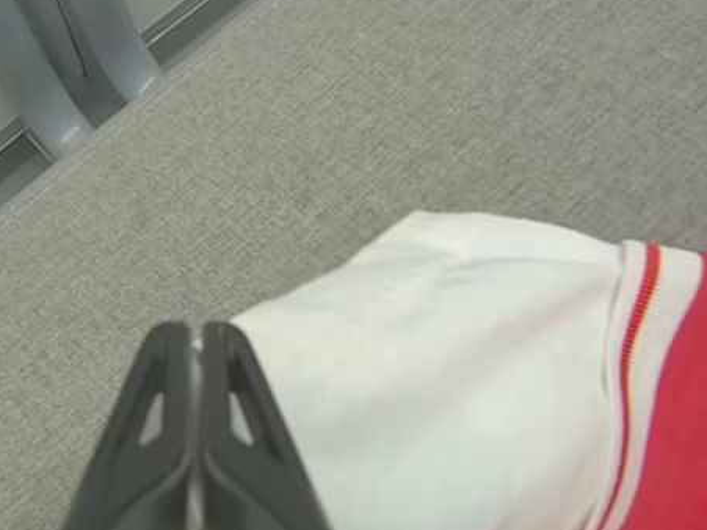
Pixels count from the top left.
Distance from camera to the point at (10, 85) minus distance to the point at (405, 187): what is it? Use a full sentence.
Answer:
Relative to the point at (405, 187), the point at (10, 85) is further back by 26.7 cm.
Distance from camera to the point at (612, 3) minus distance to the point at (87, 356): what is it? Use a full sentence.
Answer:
Relative to the point at (87, 356), the point at (612, 3) is further back by 6.5 cm.
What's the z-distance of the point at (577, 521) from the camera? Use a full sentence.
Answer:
The depth at the point at (577, 521) is 17.9 cm.
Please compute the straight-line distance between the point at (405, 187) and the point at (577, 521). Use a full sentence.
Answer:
The real-world distance between the point at (405, 187) and the point at (577, 521) is approximately 10.6 cm.
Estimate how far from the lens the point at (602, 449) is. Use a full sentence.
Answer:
Looking through the camera, the point at (602, 449) is about 18.6 cm away.
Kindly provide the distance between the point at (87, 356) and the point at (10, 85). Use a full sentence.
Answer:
In the real scene, the point at (87, 356) and the point at (10, 85) are separated by 37.3 cm, point to point.
